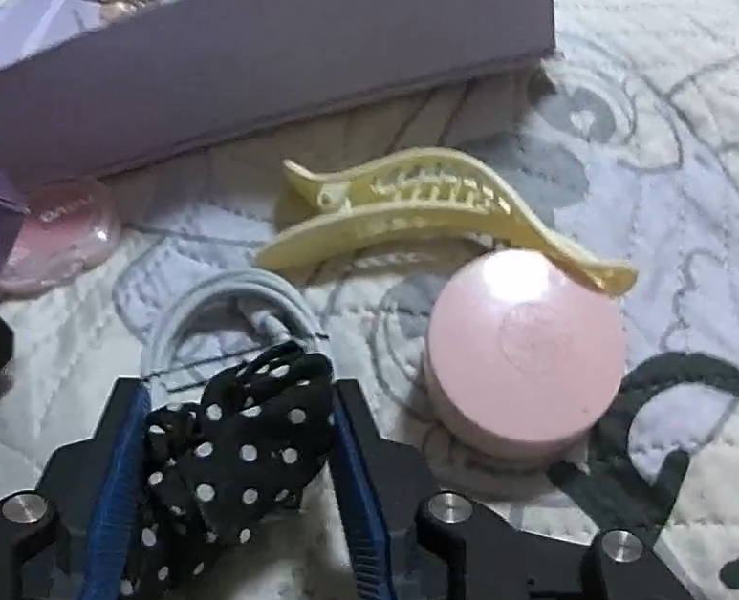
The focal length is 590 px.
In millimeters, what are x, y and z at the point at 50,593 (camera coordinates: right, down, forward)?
(-38, 39, 60)

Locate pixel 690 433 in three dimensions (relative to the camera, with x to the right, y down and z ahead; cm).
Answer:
(8.5, 3.5, 13.5)

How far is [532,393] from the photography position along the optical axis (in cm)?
13.0

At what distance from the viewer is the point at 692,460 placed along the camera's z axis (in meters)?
0.130

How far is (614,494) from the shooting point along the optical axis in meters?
0.130

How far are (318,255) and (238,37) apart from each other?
0.077m

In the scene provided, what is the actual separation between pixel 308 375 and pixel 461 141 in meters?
0.110

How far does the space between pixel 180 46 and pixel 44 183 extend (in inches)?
3.28

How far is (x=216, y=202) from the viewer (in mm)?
194

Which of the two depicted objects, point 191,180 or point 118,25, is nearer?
point 118,25

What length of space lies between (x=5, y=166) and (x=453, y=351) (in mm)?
184

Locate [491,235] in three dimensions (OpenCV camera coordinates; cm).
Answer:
(3.5, -1.7, 16.3)

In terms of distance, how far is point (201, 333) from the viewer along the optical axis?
0.540 feet

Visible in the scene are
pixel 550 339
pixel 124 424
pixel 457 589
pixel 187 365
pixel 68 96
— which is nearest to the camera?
pixel 457 589

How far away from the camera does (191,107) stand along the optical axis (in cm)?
19.3

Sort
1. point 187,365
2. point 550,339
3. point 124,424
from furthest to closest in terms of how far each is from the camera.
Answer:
1. point 187,365
2. point 550,339
3. point 124,424

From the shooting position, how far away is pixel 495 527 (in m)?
0.079

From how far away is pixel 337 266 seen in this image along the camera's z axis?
17.7 centimetres

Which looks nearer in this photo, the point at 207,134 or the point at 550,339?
the point at 550,339

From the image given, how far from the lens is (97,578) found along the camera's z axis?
6.8cm

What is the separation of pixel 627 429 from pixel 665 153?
0.107 m

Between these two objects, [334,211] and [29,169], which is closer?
[334,211]

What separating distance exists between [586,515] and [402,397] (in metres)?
0.057
